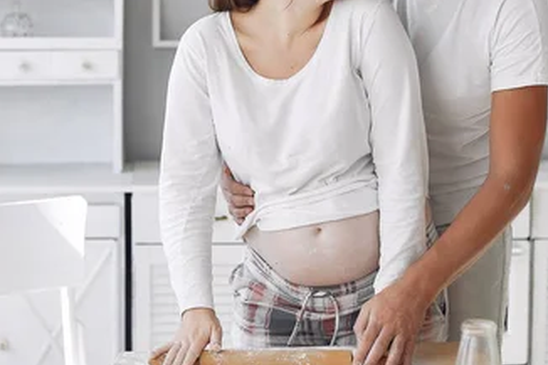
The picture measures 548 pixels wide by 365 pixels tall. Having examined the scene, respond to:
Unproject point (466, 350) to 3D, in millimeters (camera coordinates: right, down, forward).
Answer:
(234, 204, 1452)

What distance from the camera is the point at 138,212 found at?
11.4ft

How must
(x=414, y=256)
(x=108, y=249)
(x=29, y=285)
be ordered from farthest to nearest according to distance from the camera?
(x=108, y=249), (x=29, y=285), (x=414, y=256)

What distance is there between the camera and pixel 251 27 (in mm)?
1879

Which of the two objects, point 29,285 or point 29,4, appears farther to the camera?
point 29,4

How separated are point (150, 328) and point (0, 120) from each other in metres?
0.92

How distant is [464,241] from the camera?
183 centimetres

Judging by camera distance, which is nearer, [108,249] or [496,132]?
[496,132]

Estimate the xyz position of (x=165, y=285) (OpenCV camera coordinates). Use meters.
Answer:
(-0.32, 0.30, 3.48)

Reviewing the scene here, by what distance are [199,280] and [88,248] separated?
5.44 feet

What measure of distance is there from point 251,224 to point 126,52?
2.08 meters

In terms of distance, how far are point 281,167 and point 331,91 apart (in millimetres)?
146

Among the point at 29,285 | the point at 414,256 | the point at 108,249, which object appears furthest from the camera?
the point at 108,249

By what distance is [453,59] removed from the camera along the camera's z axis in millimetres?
1938

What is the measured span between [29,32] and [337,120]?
7.03 feet

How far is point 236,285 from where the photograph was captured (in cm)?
202

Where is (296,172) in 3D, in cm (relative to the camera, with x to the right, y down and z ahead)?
(4, -2, 185)

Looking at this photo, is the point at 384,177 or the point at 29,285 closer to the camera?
the point at 384,177

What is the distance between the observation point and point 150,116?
394cm

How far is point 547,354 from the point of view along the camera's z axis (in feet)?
11.8

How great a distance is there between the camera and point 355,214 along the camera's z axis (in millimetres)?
1855

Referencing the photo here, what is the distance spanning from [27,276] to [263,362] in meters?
1.34

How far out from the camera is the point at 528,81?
6.10 feet
